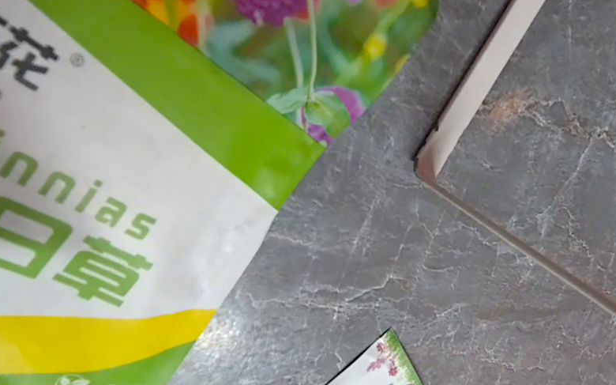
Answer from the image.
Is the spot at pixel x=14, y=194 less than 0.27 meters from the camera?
Yes.

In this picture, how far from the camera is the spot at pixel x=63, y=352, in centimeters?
14.1 centimeters.

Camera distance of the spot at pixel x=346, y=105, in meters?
0.148 meters.

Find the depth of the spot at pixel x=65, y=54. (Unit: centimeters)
10.9 centimeters.

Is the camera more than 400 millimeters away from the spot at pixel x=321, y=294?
No.

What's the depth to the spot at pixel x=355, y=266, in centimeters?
18.7 centimeters.

